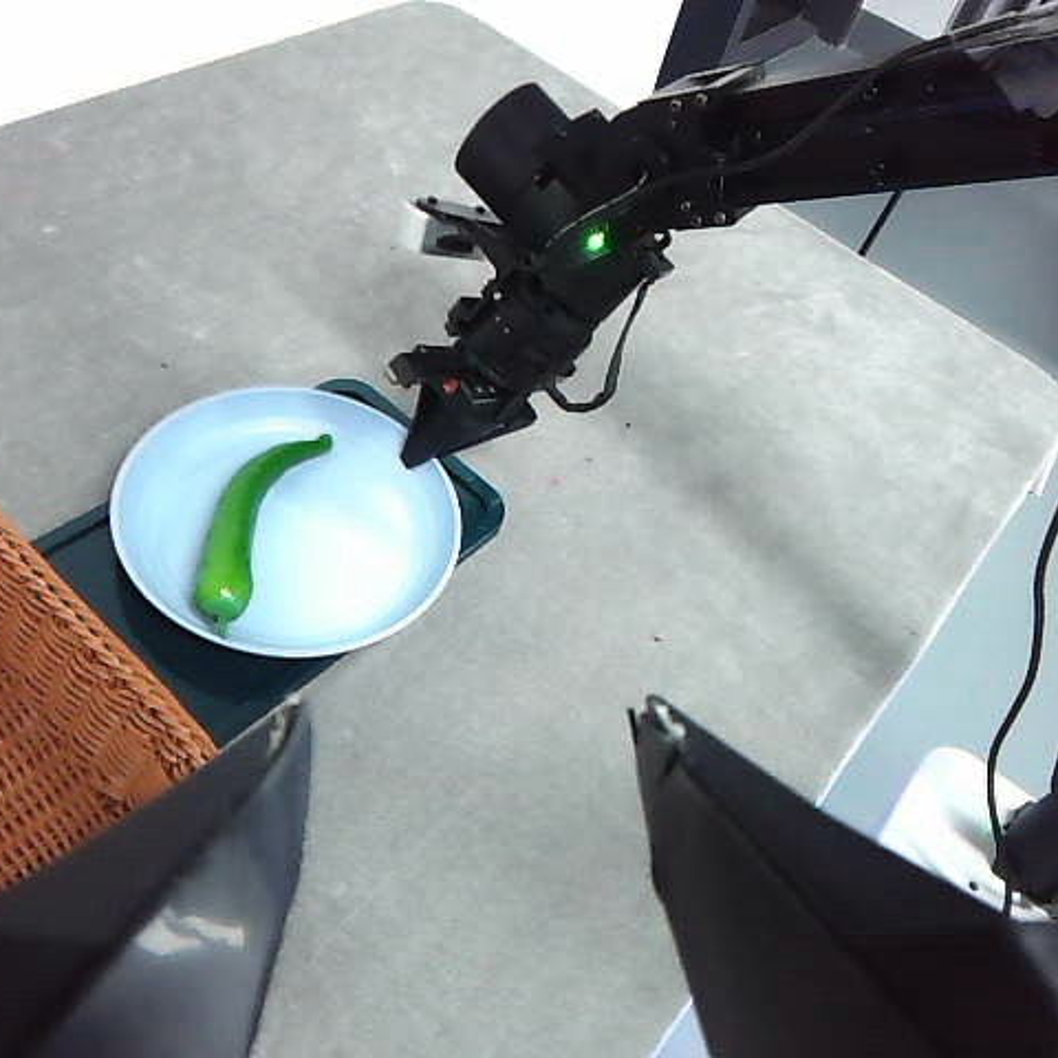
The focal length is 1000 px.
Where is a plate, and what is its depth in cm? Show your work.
Position in the image: (355, 530)
Edge pixels: (111, 522), (459, 522)
Size in pixels = 459 - 111 = 348 px
True size ≈ 20.3 cm
Depth = focal length * true size / size in pixels = 1000 * 20.3 / 348 = 58.3 cm
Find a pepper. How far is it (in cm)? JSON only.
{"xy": [223, 574], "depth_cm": 55.4}
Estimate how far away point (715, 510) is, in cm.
70.2
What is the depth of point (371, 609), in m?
0.585
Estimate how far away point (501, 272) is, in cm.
51.1
